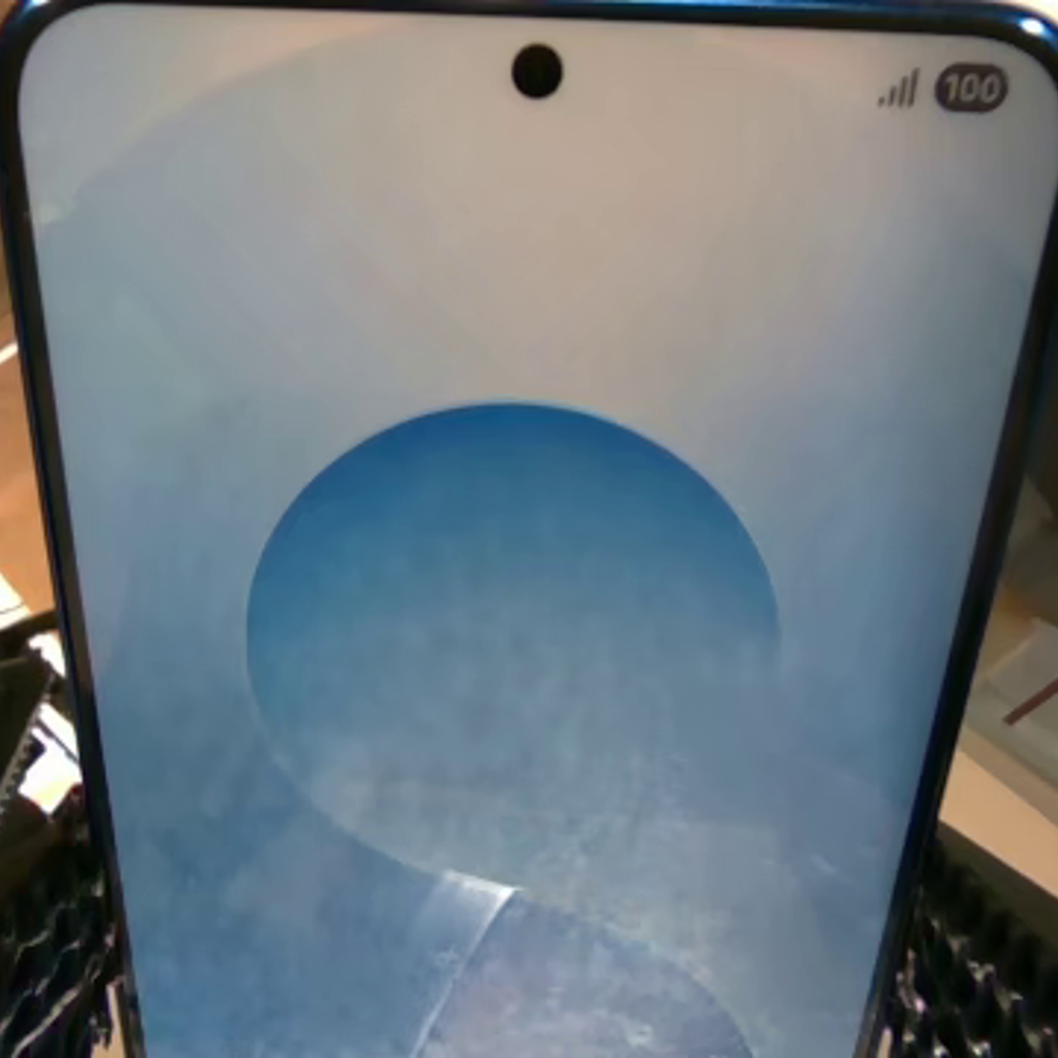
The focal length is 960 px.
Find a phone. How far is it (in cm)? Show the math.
Location: (542, 298)
Edges: (51, 529), (1003, 529)
Size in pixels = 1003 − 51 = 952 px
Real size ≈ 8.2 cm
Distance = focal length × real size / size in pixels = 960 × 8.2 / 952 = 8.3 cm
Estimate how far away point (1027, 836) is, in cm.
221.1
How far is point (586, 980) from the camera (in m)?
0.100
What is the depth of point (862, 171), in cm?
7.2
